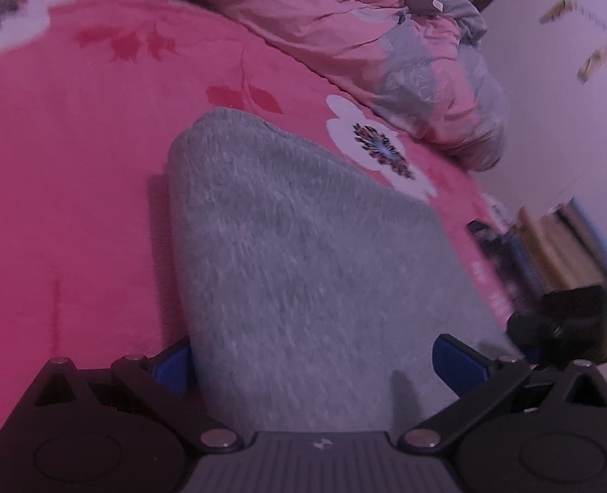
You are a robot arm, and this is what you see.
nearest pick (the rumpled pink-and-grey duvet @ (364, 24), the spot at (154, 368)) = the spot at (154, 368)
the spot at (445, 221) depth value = 48.3 cm
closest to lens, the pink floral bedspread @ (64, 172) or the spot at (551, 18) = the pink floral bedspread @ (64, 172)
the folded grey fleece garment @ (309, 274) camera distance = 14.9 cm
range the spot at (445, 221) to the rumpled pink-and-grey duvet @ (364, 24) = 44.0 cm
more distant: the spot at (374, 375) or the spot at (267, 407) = the spot at (374, 375)
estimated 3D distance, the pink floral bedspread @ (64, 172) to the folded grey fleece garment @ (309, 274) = 13.4 cm
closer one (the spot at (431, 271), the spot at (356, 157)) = the spot at (431, 271)
